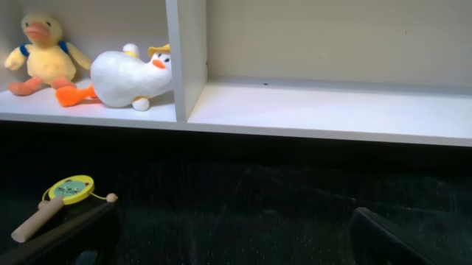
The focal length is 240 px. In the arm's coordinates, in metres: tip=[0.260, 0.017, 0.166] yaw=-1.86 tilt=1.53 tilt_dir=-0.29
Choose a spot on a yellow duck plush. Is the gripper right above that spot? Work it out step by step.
Yellow duck plush: pixel (48, 52)
Going straight down, the gripper lands: below the image
Error right in the image ≈ -0.303 m
Error up in the image ≈ 0.319 m
Image right, in the arm's axes = (cos(yaw), sin(yaw)) = (cos(-1.86), sin(-1.86)) = (-0.285, -0.958)
Image up, in the arm's axes = (-sin(yaw), cos(yaw)) = (0.958, -0.285)
Move = error right × image right + error up × image up = -0.303 × (-0.285, -0.958) + 0.319 × (0.958, -0.285) = (0.392, 0.199) m
Target = tip + move = (0.260, 0.017) + (0.392, 0.199) = (0.652, 0.216) m
Length of the move = √(0.392² + 0.199²) = 0.440 m
Lined up (within 0.02 m)? 0.440 ≥ 0.02, so no
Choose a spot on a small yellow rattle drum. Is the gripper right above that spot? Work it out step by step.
Small yellow rattle drum: pixel (71, 191)
Going straight down, the gripper lands: below the image
Error right in the image ≈ -0.210 m
Error up in the image ≈ 0.151 m
Image right, in the arm's axes = (cos(yaw), sin(yaw)) = (cos(-1.86), sin(-1.86)) = (-0.285, -0.958)
Image up, in the arm's axes = (-sin(yaw), cos(yaw)) = (0.958, -0.285)
Move = error right × image right + error up × image up = -0.210 × (-0.285, -0.958) + 0.151 × (0.958, -0.285) = (0.205, 0.158) m
Target = tip + move = (0.260, 0.017) + (0.205, 0.158) = (0.465, 0.175) m
Length of the move = √(0.205² + 0.158²) = 0.259 m
Lined up (within 0.02 m)? 0.259 ≥ 0.02, so no
